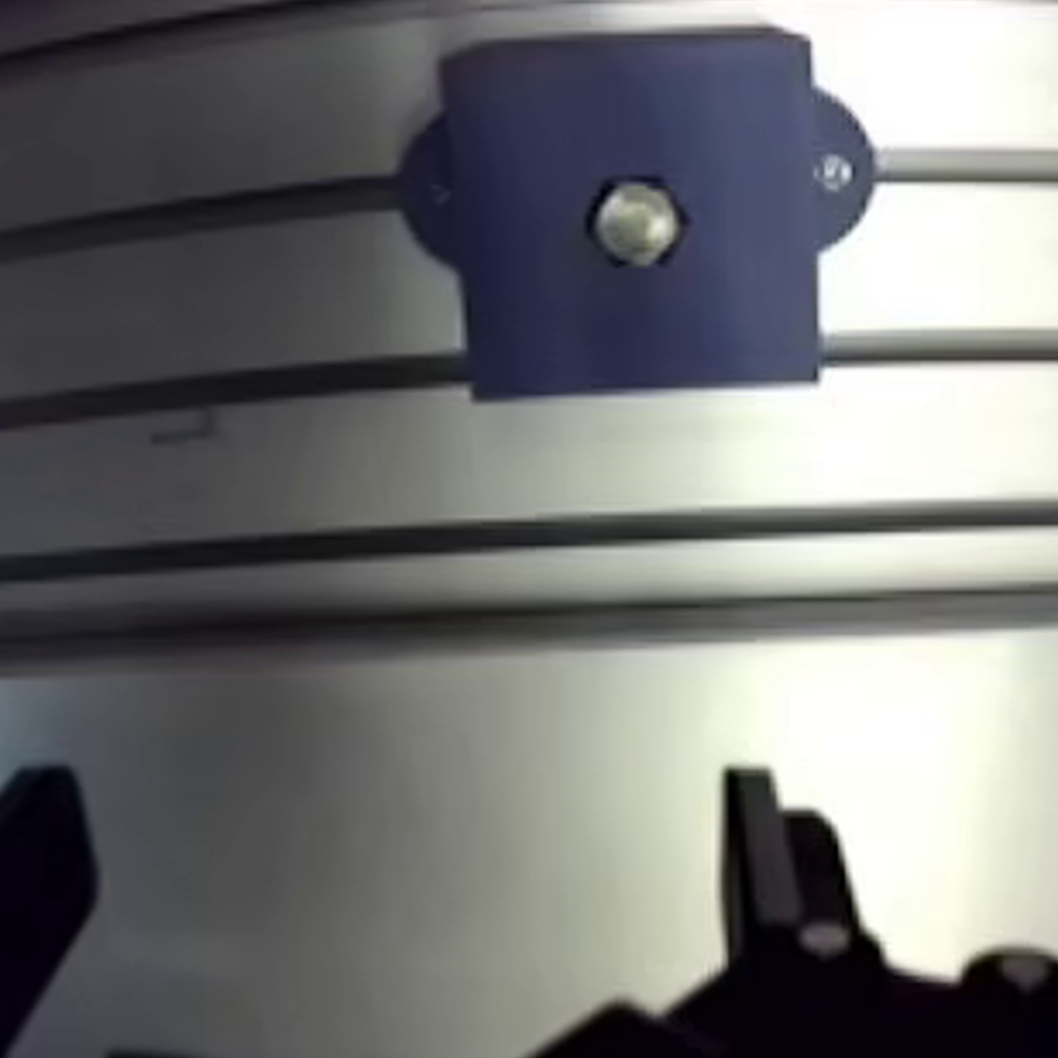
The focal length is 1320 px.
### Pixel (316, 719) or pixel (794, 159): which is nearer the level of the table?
Pixel (316, 719).

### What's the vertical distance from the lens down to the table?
Approx. 34.0 cm.

